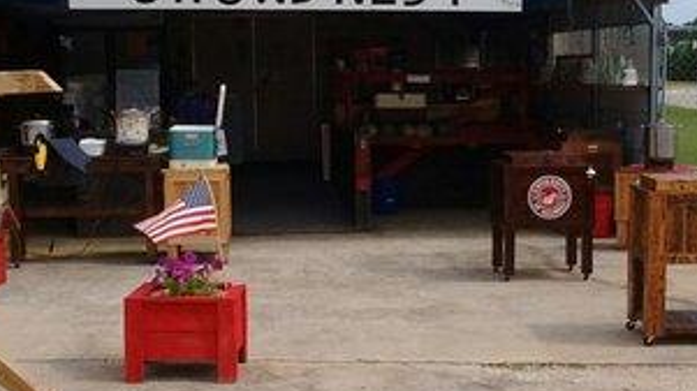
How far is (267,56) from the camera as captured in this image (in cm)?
1933

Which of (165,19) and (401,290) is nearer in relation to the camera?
(401,290)

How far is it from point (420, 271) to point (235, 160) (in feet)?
30.6

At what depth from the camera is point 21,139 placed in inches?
532

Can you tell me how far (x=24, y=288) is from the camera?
32.7 feet

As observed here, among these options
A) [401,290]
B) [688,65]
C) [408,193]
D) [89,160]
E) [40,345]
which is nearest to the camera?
[40,345]

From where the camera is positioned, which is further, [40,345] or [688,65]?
[688,65]

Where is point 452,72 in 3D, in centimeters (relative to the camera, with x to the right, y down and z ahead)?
(119, -140, 1430)

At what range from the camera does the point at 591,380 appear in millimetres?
6783

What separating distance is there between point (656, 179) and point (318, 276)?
367 cm

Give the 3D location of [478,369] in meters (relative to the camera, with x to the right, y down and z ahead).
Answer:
(0.73, 0.98, 7.06)

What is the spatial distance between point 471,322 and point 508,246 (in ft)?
5.65

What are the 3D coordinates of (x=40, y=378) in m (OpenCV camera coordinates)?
(-1.67, 1.00, 6.95)

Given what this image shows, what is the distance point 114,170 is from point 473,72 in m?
4.58

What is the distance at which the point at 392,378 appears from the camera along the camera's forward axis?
22.5 ft

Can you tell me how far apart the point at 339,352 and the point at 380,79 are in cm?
704

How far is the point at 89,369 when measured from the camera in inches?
282

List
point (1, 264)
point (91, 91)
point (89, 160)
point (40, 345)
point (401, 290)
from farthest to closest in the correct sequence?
1. point (91, 91)
2. point (89, 160)
3. point (401, 290)
4. point (40, 345)
5. point (1, 264)

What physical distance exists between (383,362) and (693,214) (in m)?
2.02

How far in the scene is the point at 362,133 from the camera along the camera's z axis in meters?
13.3

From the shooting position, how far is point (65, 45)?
1846 cm

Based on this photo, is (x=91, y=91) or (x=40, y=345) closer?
(x=40, y=345)

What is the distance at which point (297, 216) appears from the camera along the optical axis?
14.1 m
